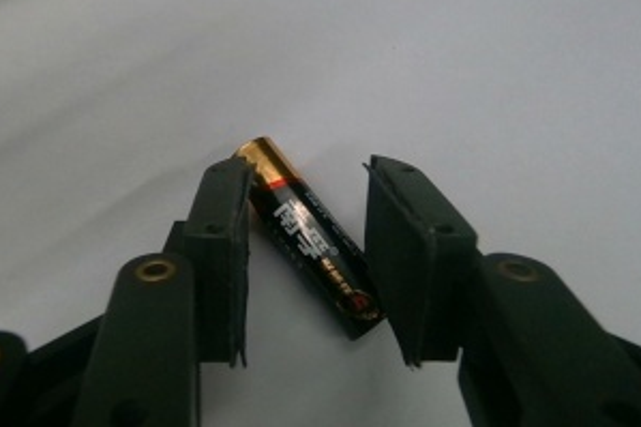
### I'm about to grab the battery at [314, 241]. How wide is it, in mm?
14 millimeters, roughly.

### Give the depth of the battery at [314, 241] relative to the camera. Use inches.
It's about 4.2 inches away.

